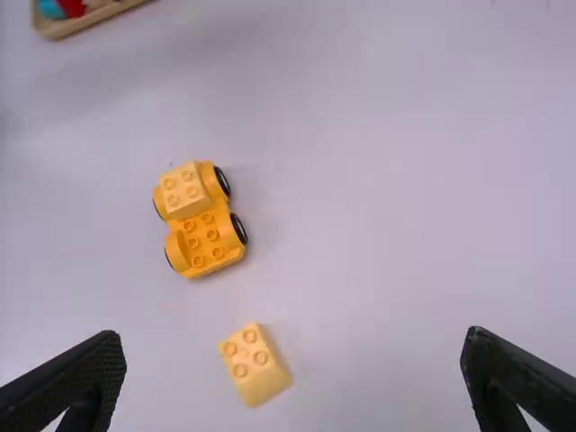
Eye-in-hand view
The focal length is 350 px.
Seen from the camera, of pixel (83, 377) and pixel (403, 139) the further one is pixel (403, 139).
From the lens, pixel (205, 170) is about 28.8 cm away.
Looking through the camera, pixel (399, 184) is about 28.8 cm away.
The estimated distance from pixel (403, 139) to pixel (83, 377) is 28.7 cm.
